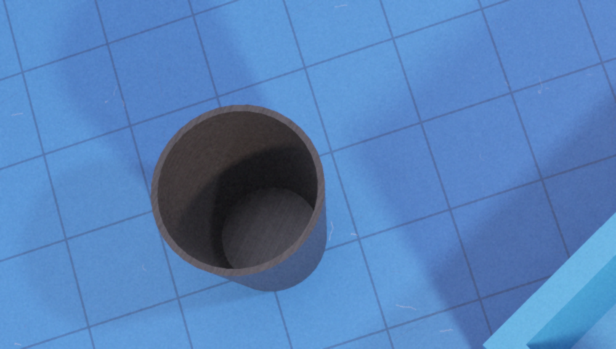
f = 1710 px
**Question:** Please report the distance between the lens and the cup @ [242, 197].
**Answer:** Approximately 0.821 meters

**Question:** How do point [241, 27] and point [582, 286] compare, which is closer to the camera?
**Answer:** Point [582, 286]

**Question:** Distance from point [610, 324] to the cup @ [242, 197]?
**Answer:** Approximately 0.184 meters

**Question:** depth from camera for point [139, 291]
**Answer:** Approximately 0.820 meters

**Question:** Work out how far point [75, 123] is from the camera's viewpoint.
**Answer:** Approximately 0.848 meters

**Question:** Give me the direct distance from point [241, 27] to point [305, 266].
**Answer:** Approximately 0.139 meters

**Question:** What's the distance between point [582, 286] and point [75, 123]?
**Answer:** Approximately 0.294 meters

